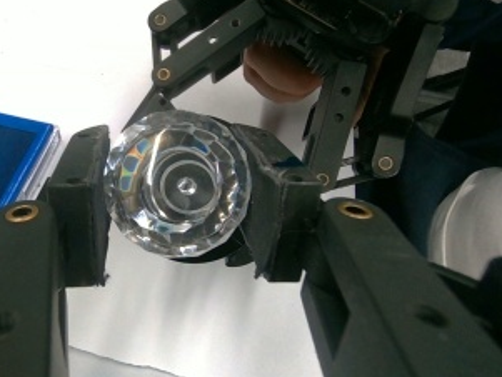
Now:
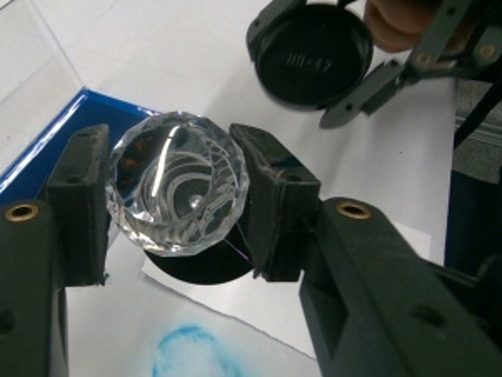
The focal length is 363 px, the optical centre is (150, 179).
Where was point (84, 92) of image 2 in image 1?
out of view
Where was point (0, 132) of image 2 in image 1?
out of view
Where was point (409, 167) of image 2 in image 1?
hidden
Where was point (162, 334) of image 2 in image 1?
out of view
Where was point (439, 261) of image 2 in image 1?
hidden
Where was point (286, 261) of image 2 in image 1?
on the gripper
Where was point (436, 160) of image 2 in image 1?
hidden
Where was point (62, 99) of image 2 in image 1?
out of view
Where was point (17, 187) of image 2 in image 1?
out of view
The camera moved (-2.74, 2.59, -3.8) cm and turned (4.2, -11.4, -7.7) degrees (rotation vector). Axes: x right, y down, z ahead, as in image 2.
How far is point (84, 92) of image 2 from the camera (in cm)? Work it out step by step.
Same point in image 1: out of view, so can't triangulate
Estimated depth: about 30.1 cm
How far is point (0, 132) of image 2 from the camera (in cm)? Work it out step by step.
Same point in image 1: out of view, so can't triangulate
Estimated depth: about 30.3 cm
